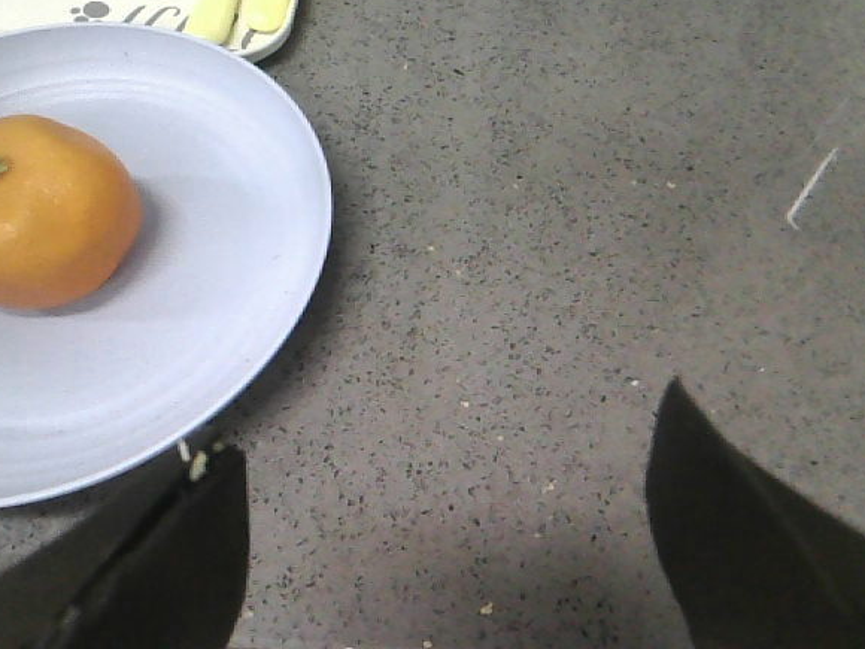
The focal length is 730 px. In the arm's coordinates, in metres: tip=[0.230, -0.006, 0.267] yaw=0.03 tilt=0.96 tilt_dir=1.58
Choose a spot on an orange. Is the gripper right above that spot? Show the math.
Orange: at (38, 212)
Going straight down, the gripper lands at: (437, 633)
Error right in the picture ≈ -0.138 m
Error up in the picture ≈ 0.127 m
Picture right, in the arm's axes = (cos(yaw), sin(yaw)) = (cos(0.03), sin(0.03)) = (1.000, 0.030)
Picture up, in the arm's axes = (-sin(yaw), cos(yaw)) = (-0.030, 1.000)
Move = error right × picture right + error up × picture up = -0.138 × (1.000, 0.030) + 0.127 × (-0.030, 1.000) = (-0.142, 0.123) m
Goal = tip + move = (0.230, -0.006) + (-0.142, 0.123) = (0.088, 0.117) m
Distance to move = √((-0.142)² + 0.123²) = 0.188 m
Lined up (within 0.02 m)? 0.188 ≥ 0.02, so no
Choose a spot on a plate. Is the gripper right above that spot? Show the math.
Plate: at (240, 275)
Going straight down, the gripper lands at: (437, 633)
Error right in the picture ≈ -0.081 m
Error up in the picture ≈ 0.136 m
Picture right, in the arm's axes = (cos(yaw), sin(yaw)) = (cos(0.03), sin(0.03)) = (1.000, 0.030)
Picture up, in the arm's axes = (-sin(yaw), cos(yaw)) = (-0.030, 1.000)
Move = error right × picture right + error up × picture up = -0.081 × (1.000, 0.030) + 0.136 × (-0.030, 1.000) = (-0.085, 0.134) m
Goal = tip + move = (0.230, -0.006) + (-0.085, 0.134) = (0.145, 0.128) m
Distance to move = √((-0.085)² + 0.134²) = 0.159 m
Lined up (within 0.02 m)? 0.159 ≥ 0.02, so no
